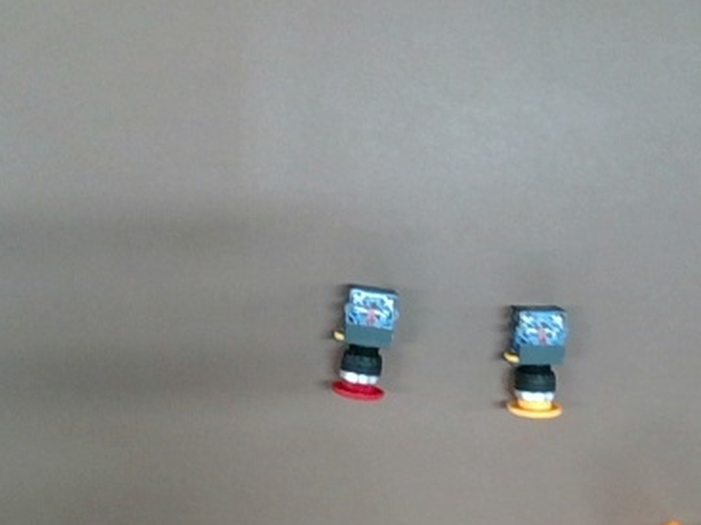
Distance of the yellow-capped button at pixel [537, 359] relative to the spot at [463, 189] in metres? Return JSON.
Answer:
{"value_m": 0.129}
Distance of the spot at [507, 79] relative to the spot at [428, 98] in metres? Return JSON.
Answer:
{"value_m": 0.055}
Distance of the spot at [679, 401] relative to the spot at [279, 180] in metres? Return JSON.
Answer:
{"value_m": 0.337}
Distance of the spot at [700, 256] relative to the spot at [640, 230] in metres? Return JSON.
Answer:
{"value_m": 0.050}
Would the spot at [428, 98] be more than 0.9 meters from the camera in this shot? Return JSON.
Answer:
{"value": false}
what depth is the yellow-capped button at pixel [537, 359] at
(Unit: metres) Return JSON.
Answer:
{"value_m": 0.506}
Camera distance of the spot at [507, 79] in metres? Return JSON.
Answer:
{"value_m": 0.510}
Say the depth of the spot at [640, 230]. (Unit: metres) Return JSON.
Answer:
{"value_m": 0.523}
